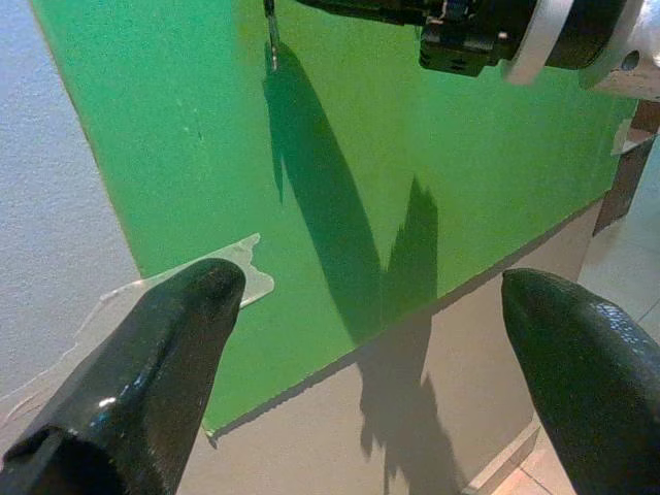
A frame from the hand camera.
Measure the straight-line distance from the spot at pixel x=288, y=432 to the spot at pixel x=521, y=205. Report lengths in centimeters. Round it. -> 33 centimeters
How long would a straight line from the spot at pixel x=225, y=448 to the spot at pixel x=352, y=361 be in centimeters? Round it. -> 13 centimeters
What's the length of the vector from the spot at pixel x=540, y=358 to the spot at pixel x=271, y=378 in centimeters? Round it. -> 27 centimeters
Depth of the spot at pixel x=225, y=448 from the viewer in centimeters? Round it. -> 32 centimeters
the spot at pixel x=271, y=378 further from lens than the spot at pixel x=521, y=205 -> No
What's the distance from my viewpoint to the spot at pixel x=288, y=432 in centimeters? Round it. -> 37 centimeters
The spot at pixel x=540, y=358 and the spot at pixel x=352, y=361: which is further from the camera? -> The spot at pixel x=352, y=361
